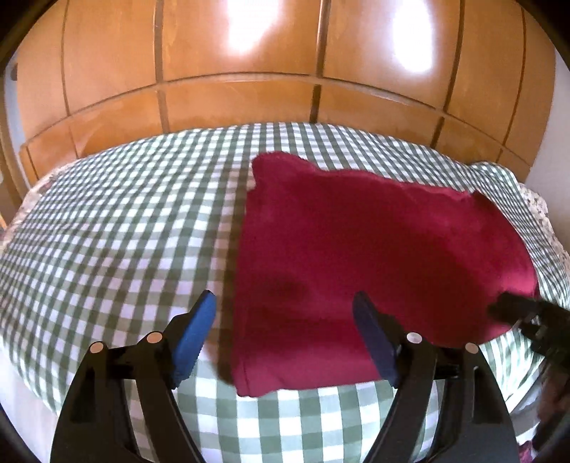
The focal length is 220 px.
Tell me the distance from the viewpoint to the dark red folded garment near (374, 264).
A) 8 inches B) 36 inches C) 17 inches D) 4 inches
A
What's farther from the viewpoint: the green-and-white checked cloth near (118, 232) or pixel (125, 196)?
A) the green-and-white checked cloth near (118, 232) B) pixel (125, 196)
B
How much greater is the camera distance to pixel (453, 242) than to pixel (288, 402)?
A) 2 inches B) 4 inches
B
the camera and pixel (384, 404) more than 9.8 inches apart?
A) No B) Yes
A
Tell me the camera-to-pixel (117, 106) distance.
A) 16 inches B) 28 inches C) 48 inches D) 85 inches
A
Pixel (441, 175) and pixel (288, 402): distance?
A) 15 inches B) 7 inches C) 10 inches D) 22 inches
D
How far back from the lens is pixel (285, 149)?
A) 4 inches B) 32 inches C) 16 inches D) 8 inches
C
